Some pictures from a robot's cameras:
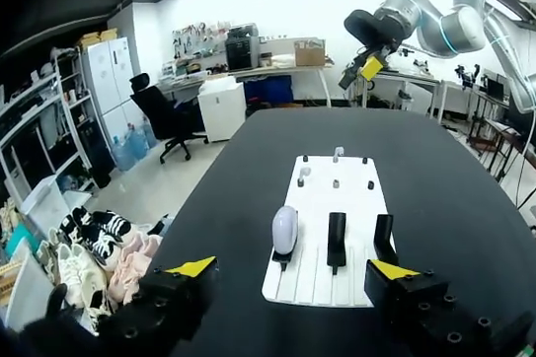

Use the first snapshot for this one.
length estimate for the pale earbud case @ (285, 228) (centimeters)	6
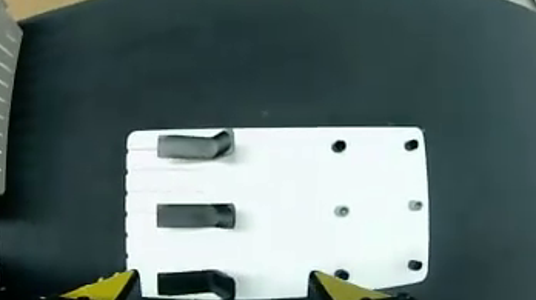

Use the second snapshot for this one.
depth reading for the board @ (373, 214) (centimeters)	28
